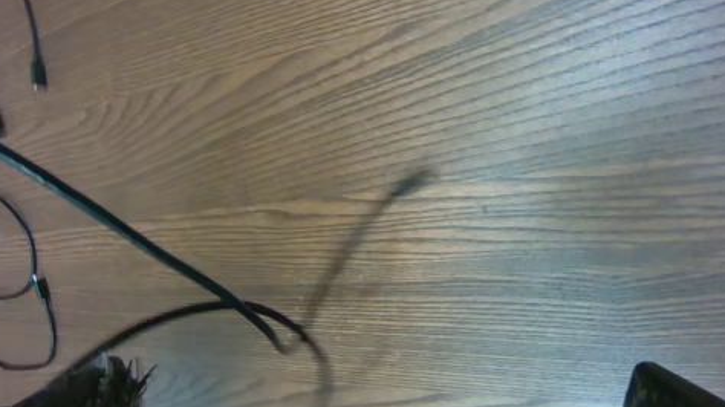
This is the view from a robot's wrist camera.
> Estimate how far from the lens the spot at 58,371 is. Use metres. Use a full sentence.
The distance from the camera to the spot at 58,371 is 0.613 m.
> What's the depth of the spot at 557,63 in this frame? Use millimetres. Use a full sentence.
The distance between the lens and the spot at 557,63 is 316 mm.
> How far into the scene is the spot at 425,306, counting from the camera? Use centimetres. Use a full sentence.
The range from the camera to the spot at 425,306 is 38.2 cm.
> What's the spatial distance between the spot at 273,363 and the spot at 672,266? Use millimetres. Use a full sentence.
The spot at 672,266 lies at a distance from the spot at 273,363 of about 336 mm.
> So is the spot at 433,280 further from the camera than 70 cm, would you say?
no
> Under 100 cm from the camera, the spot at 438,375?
yes
